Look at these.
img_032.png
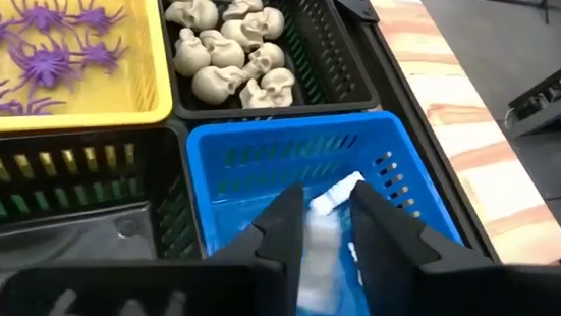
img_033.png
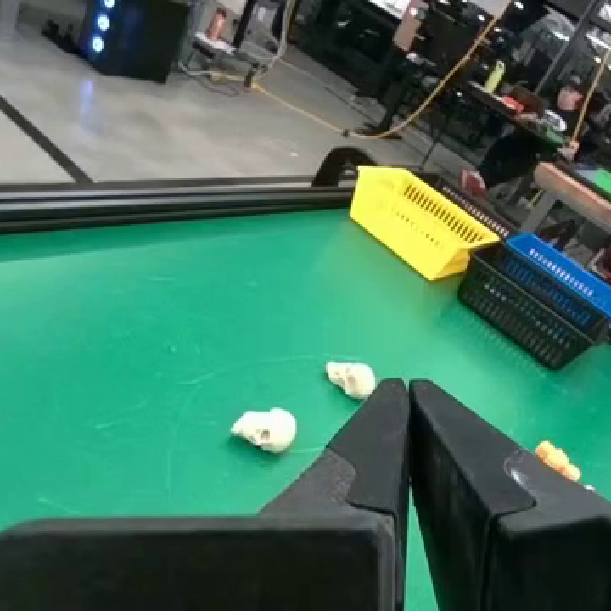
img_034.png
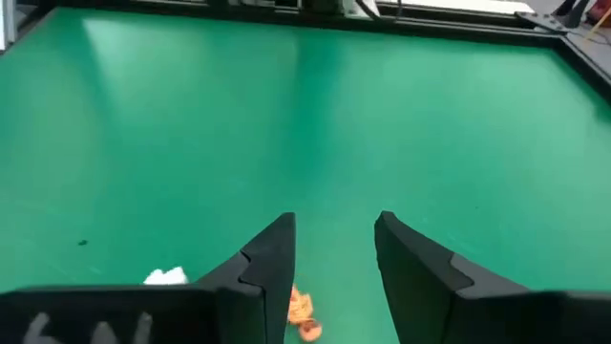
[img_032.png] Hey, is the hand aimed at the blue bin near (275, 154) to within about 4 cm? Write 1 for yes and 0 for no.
1
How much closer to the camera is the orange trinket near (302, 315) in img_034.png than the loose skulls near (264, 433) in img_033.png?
13.0 cm
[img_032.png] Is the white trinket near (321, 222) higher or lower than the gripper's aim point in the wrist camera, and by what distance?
down 5.3 cm
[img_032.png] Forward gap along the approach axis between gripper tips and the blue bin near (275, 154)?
5.4 cm
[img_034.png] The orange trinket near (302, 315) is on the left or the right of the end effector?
left
